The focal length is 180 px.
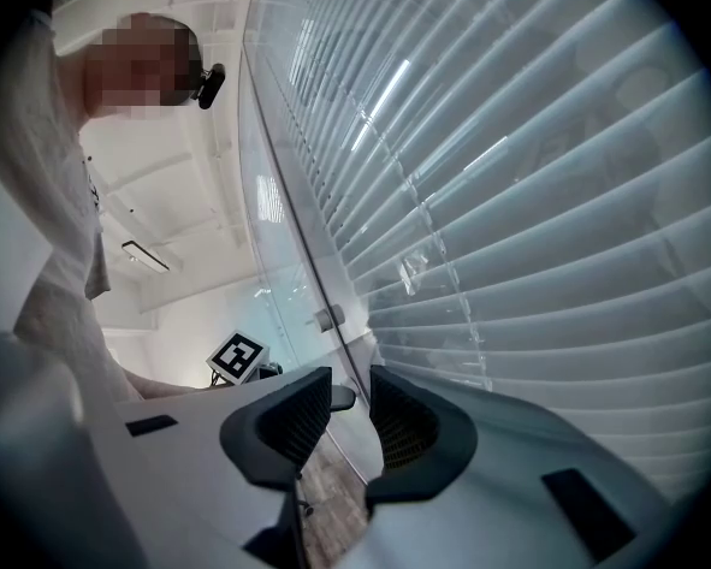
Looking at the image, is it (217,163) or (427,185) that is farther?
(217,163)

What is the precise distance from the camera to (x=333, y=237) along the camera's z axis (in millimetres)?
265

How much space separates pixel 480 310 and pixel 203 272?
5.131 metres

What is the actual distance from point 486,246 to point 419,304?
0.080m

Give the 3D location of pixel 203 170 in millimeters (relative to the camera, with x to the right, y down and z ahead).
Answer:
(-1983, -1482, 1703)

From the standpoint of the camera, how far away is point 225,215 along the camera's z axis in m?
2.855

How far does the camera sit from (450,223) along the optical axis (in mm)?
111

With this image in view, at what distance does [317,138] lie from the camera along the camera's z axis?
0.710 feet

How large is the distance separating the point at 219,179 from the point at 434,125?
324.4 cm

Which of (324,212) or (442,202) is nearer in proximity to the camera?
(442,202)

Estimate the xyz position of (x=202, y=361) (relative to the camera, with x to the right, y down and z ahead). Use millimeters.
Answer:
(-3319, 1714, 3113)

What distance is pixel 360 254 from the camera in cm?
22.1

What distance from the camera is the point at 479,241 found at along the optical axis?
3.85 inches

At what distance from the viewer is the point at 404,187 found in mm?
133

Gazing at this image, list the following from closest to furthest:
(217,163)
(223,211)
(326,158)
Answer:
(326,158) → (217,163) → (223,211)

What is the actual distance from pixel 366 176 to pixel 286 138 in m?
0.256

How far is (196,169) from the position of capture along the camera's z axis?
5.338 ft

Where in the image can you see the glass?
(276, 239)
